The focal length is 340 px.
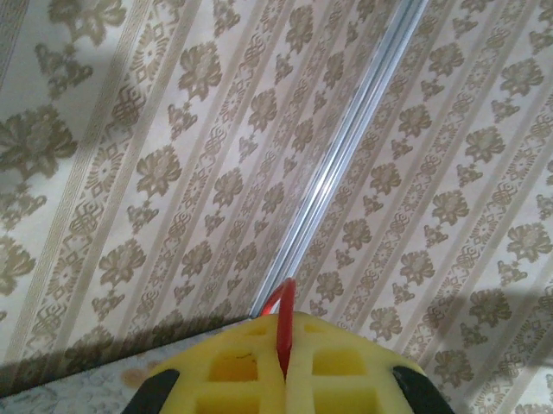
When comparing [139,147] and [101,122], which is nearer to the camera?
[101,122]

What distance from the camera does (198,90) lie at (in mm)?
419

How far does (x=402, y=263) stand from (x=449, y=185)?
18.2cm

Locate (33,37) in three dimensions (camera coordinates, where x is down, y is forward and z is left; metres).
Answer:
(-0.139, 0.271, 0.200)

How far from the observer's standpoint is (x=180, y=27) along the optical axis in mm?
363

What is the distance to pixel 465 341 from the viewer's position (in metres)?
0.621

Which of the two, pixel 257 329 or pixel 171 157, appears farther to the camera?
pixel 171 157

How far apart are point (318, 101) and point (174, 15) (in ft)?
1.117

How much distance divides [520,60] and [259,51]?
19.90 inches

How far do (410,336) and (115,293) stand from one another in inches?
21.63

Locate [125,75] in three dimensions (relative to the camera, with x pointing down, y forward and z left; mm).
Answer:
(-135, 342, 157)

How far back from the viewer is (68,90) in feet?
1.009

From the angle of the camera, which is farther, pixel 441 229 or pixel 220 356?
pixel 441 229

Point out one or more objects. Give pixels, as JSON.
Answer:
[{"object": "red cable", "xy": [284, 332]}]

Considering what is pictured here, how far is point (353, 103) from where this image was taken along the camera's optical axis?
29.29 inches

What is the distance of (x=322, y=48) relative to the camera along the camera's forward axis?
57.7 centimetres

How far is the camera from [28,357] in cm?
39.7

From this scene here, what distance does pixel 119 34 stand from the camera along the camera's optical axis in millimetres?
320
